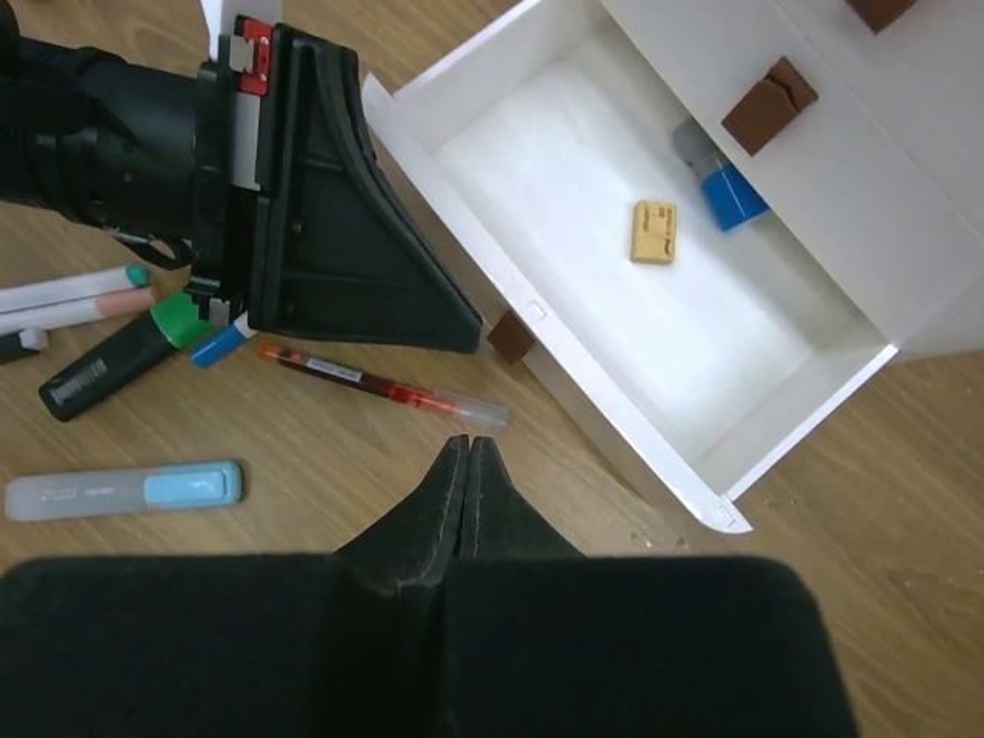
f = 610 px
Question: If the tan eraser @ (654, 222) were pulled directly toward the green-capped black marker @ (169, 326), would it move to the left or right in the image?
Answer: Left.

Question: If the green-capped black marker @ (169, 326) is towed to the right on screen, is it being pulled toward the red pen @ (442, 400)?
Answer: Yes.

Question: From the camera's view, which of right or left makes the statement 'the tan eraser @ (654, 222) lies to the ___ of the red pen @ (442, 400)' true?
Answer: Right.

